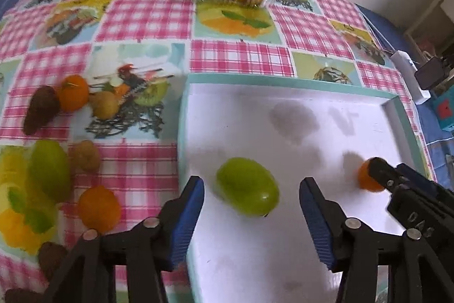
- If I tell someone standing where the camera is to look right of the rough tan fruit seen at [85, 160] to find the smooth green oval fruit seen at [248, 186], is that correct advice?
= yes
- After a horizontal mirror of the image, is the smooth green oval fruit seen at [248, 186] found to the left or right of the rough tan fruit seen at [85, 160]?
= left
